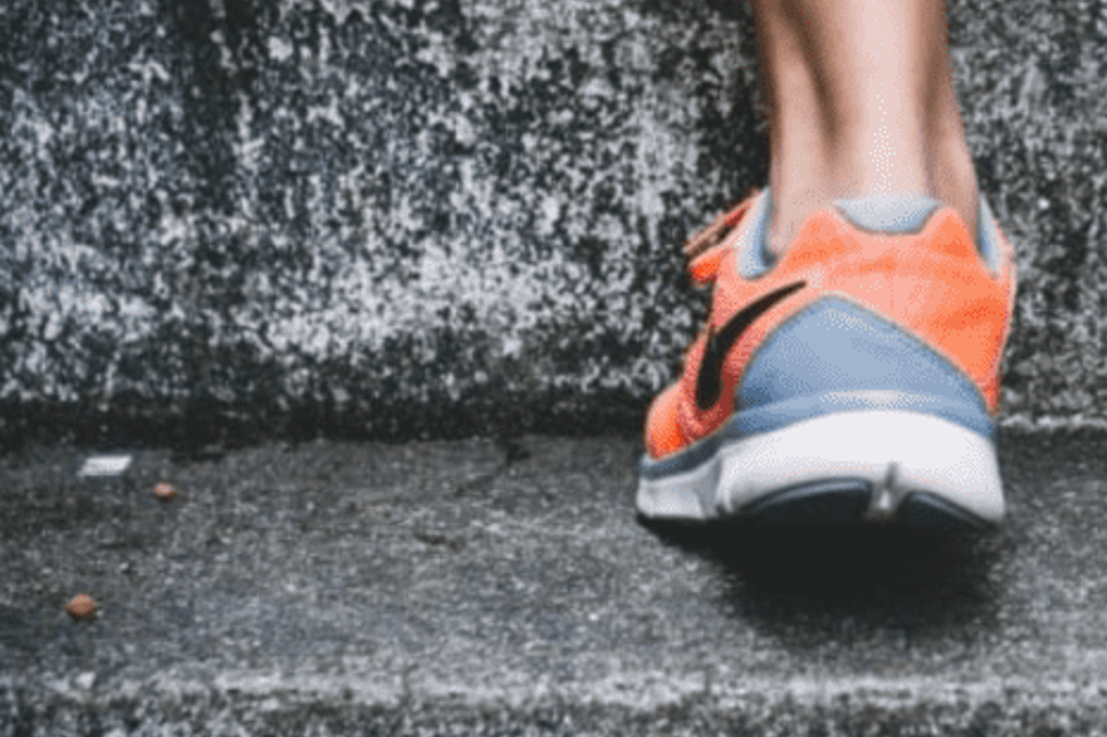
What is the depth value of the shoe heel counter at (851, 372)? (Unit: centimeters) No need to be exact. Leave out the unit. -> 78
What is the depth value of the white rubber sole at (839, 469)? (Unit: centimeters) No need to be exact. Leave out the unit. -> 77
What is the depth value of the orange running shoe at (839, 369)? (Unit: centimeters) No need to be exact. Leave out the unit. -> 78
What is the depth value of the black swoosh logo at (728, 343)? (Unit: centimeters) No need to be exact. Leave out the unit. -> 81
How about the orange running shoe at (839, 369), does it exceed 20 cm across? -> No.
